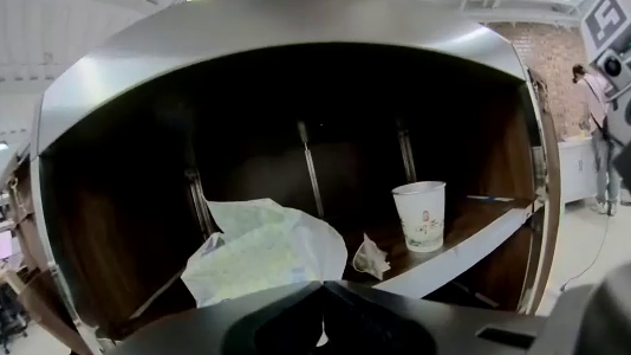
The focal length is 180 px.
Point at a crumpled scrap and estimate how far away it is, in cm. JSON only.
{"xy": [371, 259], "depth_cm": 19.7}
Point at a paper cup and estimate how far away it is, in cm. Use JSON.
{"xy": [420, 213], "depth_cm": 19.8}
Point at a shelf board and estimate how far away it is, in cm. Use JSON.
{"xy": [469, 249], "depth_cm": 18.1}
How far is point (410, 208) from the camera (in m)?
0.204
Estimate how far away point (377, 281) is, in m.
0.171
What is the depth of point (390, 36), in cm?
10.8
